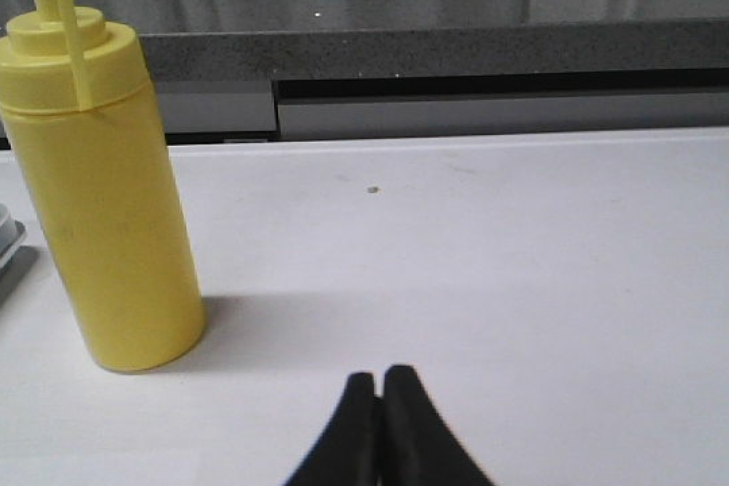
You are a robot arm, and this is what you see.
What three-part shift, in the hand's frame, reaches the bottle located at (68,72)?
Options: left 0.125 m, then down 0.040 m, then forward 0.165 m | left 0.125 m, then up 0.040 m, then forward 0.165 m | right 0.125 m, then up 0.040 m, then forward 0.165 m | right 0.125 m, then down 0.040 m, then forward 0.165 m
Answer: left 0.125 m, then up 0.040 m, then forward 0.165 m
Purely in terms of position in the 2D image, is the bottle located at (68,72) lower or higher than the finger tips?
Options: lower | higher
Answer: higher
